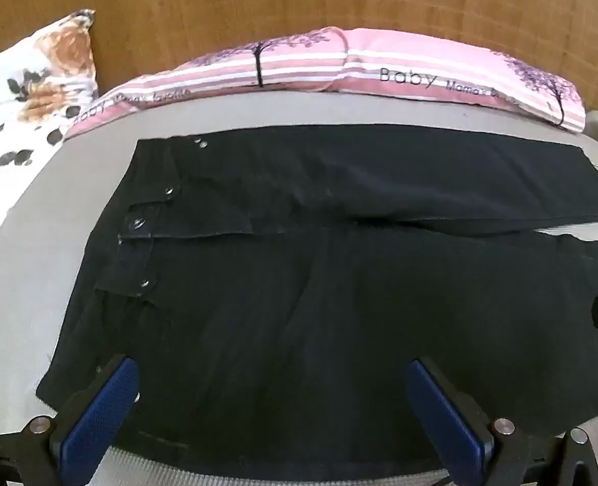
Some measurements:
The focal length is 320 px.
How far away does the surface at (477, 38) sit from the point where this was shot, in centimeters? Approx. 50 centimeters
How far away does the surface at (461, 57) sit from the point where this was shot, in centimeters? Approx. 42 centimeters
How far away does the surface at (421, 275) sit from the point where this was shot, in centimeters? Approx. 24 centimeters
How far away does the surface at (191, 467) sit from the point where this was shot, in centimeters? Approx. 15 centimeters
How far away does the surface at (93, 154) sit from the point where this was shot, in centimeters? Approx. 43 centimeters
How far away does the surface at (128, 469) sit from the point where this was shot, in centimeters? Approx. 15 centimeters
